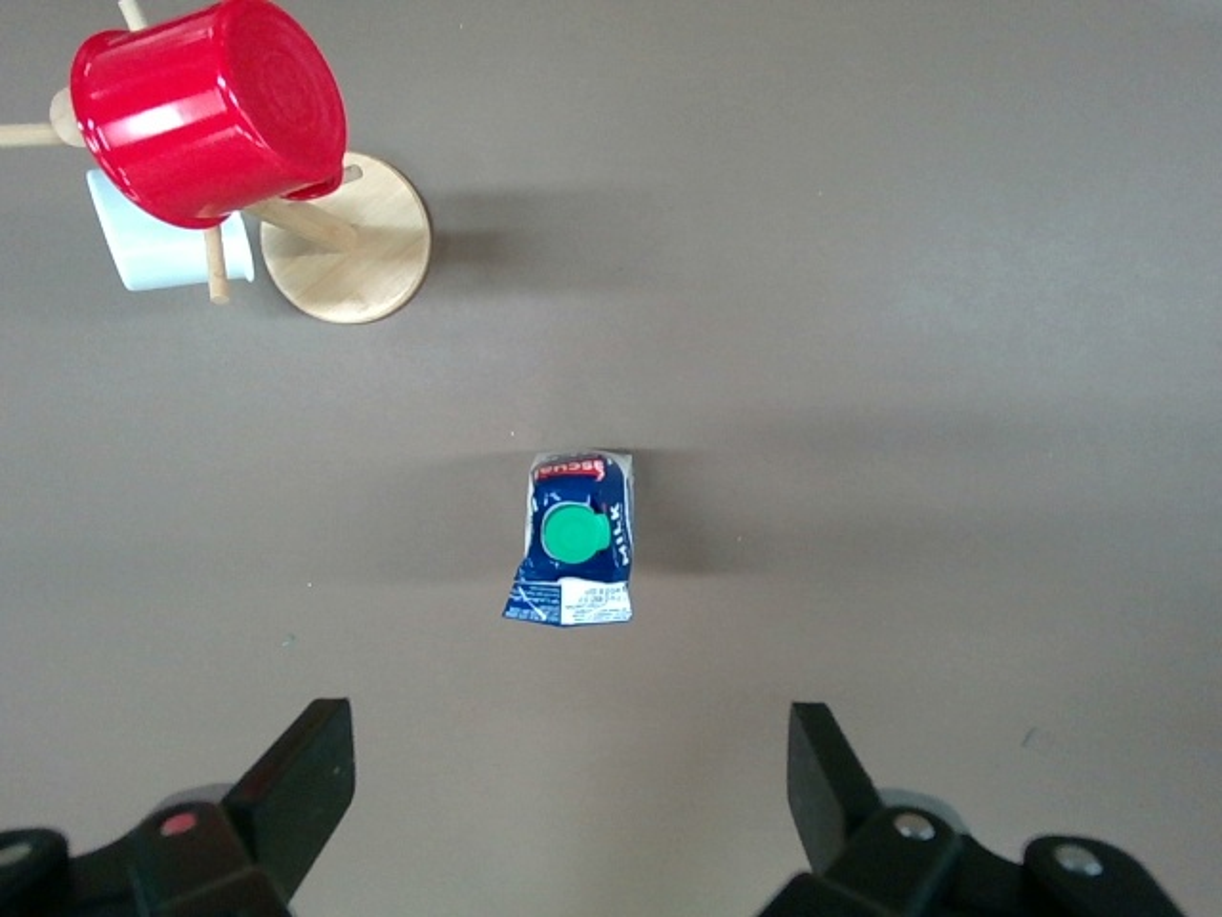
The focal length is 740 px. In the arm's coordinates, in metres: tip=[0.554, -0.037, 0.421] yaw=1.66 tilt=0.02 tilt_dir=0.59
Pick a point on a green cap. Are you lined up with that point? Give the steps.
Green cap: at (575, 530)
Spot straight below the gripper: (594, 538)
Gap right in the image ≈ -0.010 m
Gap up in the image ≈ 0.005 m
Image right, in the arm's axes = (cos(yaw), sin(yaw)) = (cos(1.66), sin(1.66)) = (-0.089, 0.996)
Image up, in the arm's axes = (-sin(yaw), cos(yaw)) = (-0.996, -0.089)
Move = gap right × image right + gap up × image up = -0.010 × (-0.089, 0.996) + 0.005 × (-0.996, -0.089) = (-0.004, -0.010) m
Target = tip + move = (0.554, -0.037) + (-0.004, -0.010) = (0.550, -0.047) m
Distance to move = √((-0.004)² + (-0.010)²) = 0.011 m
Lined up (within 0.02 m)? 0.011 < 0.02, so yes
